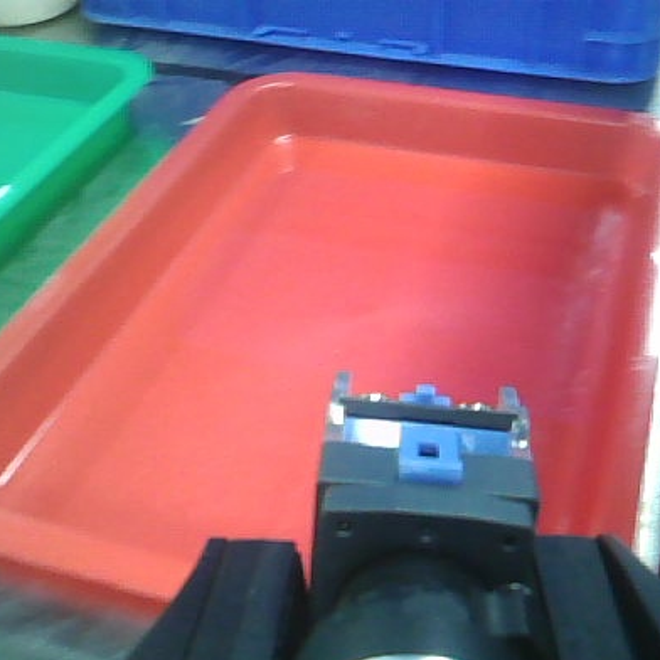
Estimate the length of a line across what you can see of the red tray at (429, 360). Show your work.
Real size: about 26.5 cm
Endpoints: (14, 320), (653, 382)
Size in pixels = sqrt((653 - 14)^2 + (382 - 320)^2) = 642 px
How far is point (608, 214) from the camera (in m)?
0.45
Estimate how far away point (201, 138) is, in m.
0.46
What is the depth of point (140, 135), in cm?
51.9
